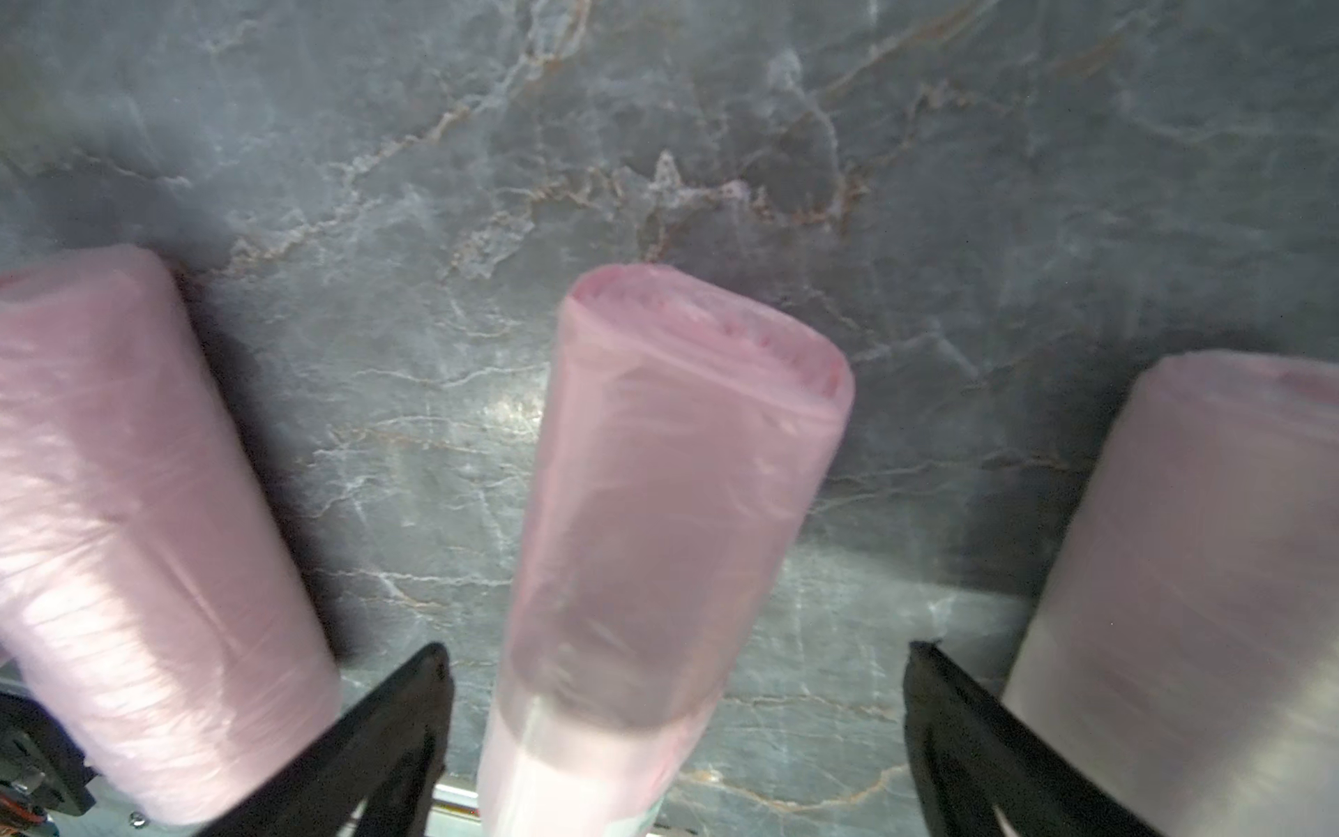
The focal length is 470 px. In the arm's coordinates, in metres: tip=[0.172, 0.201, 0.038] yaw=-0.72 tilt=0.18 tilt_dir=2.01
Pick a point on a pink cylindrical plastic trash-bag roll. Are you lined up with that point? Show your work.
Pink cylindrical plastic trash-bag roll: at (164, 640)
Going straight down, the gripper lands at: (674, 675)
Error right in the image ≈ -0.116 m
Error up in the image ≈ -0.004 m
Image right, in the arm's axes = (cos(yaw), sin(yaw)) = (cos(-0.72), sin(-0.72)) = (0.752, -0.659)
Image up, in the arm's axes = (-sin(yaw), cos(yaw)) = (0.659, 0.752)
Move = error right · image right + error up · image up = -0.116 · (0.752, -0.659) + (-0.004) · (0.659, 0.752) = (-0.090, 0.073) m
New position = tip + move = (0.172, 0.201) + (-0.090, 0.073) = (0.082, 0.274) m
Distance to move = √((-0.090)² + 0.073²) = 0.116 m
Lined up (within 0.02 m)? 0.116 ≥ 0.02, so no
